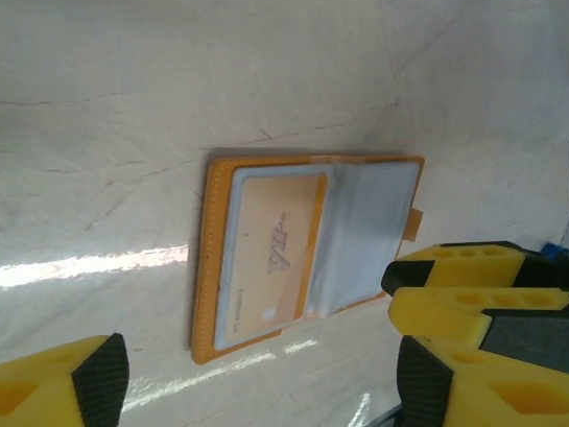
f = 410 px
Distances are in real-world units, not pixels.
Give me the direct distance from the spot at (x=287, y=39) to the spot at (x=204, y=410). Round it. 20 centimetres.
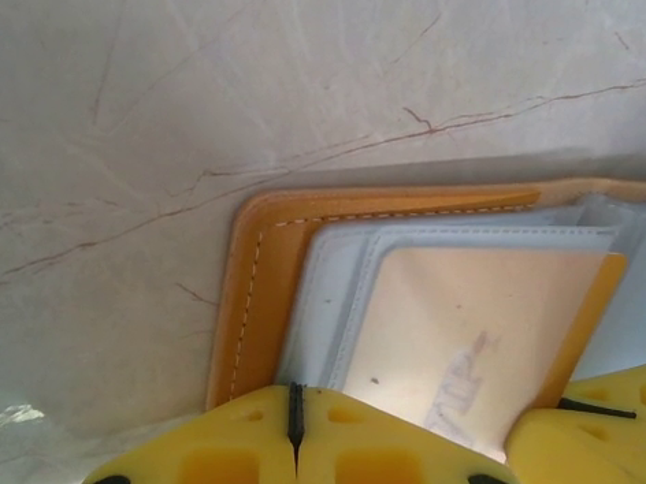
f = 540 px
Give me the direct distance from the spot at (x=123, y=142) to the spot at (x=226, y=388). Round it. 5 centimetres.
